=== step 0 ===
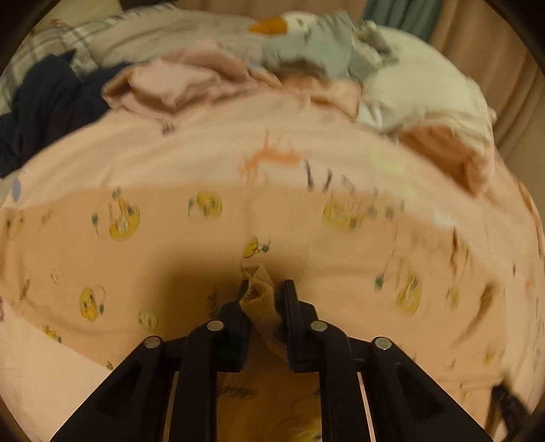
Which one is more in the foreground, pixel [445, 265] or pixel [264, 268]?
pixel [264, 268]
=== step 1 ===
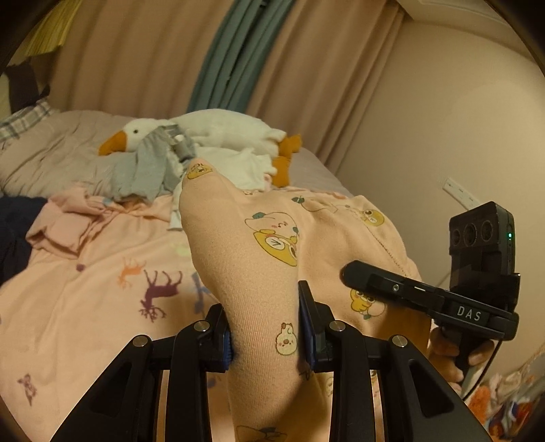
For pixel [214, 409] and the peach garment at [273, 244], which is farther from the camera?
pixel [214, 409]
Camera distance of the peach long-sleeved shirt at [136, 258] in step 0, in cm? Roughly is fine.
12
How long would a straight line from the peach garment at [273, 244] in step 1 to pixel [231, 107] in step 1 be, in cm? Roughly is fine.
127
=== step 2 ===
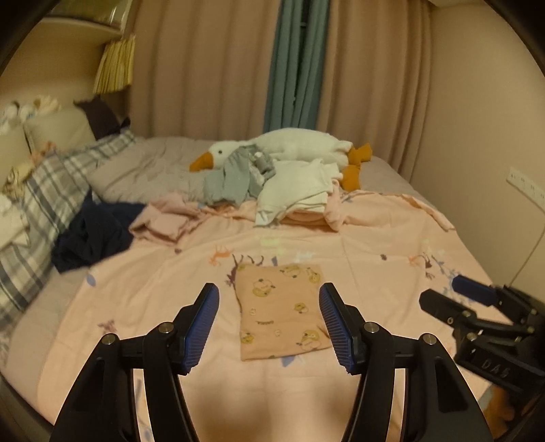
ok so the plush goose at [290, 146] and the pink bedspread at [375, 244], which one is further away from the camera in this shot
plush goose
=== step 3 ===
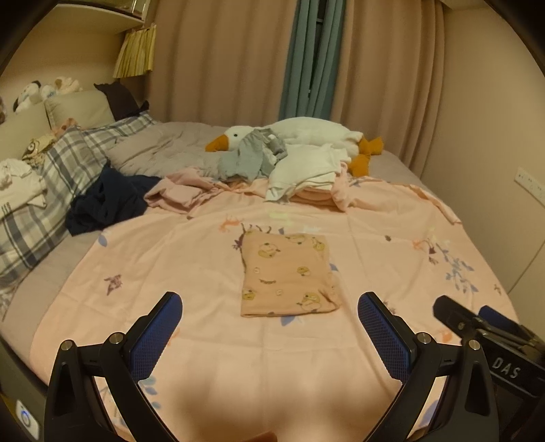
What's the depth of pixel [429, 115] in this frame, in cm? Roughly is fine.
113
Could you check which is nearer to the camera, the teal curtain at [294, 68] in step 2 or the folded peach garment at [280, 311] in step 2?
folded peach garment
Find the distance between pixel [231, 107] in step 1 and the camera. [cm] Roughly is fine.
109
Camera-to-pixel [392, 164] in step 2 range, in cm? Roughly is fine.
146
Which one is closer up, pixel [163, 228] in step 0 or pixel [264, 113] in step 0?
pixel [163, 228] in step 0
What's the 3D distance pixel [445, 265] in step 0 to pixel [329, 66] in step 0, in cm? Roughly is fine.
33
